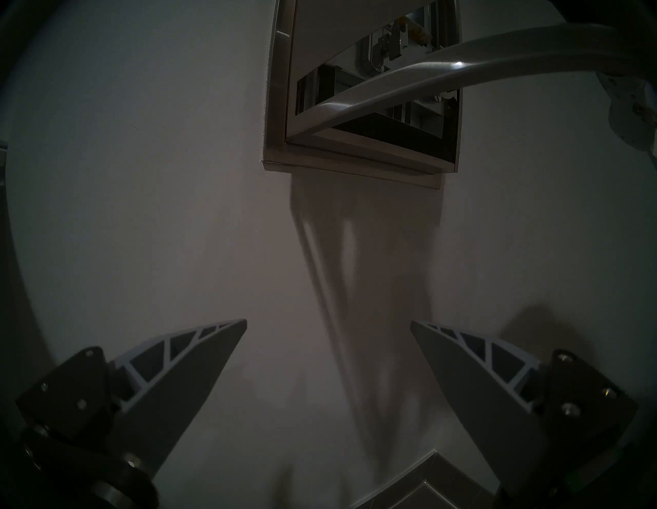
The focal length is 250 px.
State how much farther from the camera point x=210, y=430 is than point x=300, y=108. In inches, please. Roughly is fine. -> 3
I need to know if point x=414, y=266 is closer than 14 in to the camera. Write 1 for yes and 0 for no. -> 0
the depth at point x=248, y=386, in inches? Roughly is fine. -> 13
